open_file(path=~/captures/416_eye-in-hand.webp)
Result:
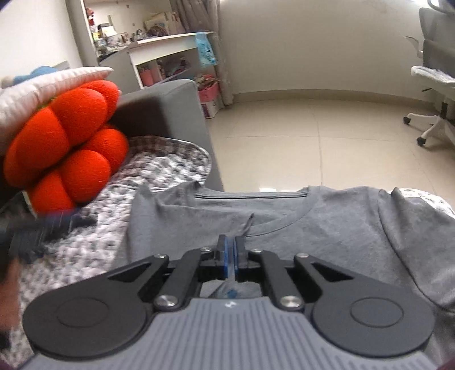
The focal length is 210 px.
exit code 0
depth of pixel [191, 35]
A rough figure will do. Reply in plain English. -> Relative to the camera, pixel [191, 35] sits at a depth of 1179 mm.
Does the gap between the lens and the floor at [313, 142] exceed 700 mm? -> Yes.
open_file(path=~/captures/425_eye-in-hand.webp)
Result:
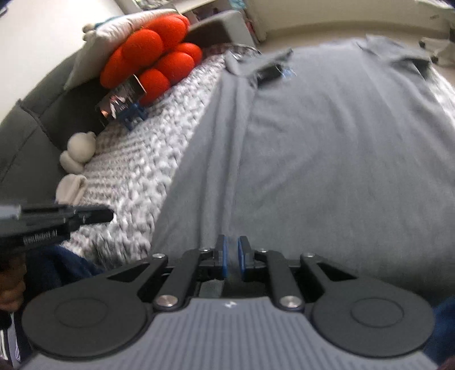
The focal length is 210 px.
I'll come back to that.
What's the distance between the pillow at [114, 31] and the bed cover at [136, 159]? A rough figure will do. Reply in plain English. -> Measured point to point, the pillow at [114, 31] and the bed cover at [136, 159] are 457 mm apart.
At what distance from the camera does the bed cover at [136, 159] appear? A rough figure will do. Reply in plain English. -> The image puts the bed cover at [136, 159] at a depth of 405 mm.
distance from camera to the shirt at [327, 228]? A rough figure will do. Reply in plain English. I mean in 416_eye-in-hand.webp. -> The image puts the shirt at [327, 228] at a depth of 226 mm.
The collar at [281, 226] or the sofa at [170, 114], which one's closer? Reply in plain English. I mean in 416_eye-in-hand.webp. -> Checking the sofa at [170, 114] against the collar at [281, 226], the one with less depth is the collar.
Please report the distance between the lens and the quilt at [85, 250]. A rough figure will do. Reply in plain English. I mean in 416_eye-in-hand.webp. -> In camera coordinates, the quilt at [85, 250] has a depth of 267 mm.
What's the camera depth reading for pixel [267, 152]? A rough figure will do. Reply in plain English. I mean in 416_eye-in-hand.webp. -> The estimated depth of pixel [267, 152] from the camera is 1192 mm.
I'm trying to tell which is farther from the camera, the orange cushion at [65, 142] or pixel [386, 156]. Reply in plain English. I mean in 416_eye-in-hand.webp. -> Between the orange cushion at [65, 142] and pixel [386, 156], the object deeper in the scene is pixel [386, 156].
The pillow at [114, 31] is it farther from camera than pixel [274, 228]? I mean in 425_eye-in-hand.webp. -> Yes.
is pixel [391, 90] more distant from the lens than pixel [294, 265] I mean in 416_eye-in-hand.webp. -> Yes.
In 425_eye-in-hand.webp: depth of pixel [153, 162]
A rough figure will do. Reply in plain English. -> The camera depth at pixel [153, 162] is 357 mm.
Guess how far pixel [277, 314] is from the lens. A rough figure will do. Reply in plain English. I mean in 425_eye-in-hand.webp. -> The camera sees pixel [277, 314] at a depth of 51 mm.
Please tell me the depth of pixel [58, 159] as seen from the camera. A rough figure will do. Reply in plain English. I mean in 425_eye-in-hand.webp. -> The camera's distance to pixel [58, 159] comes out to 600 mm.
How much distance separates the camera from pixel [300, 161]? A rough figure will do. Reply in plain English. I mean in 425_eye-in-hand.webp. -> The distance from the camera to pixel [300, 161] is 222 mm.
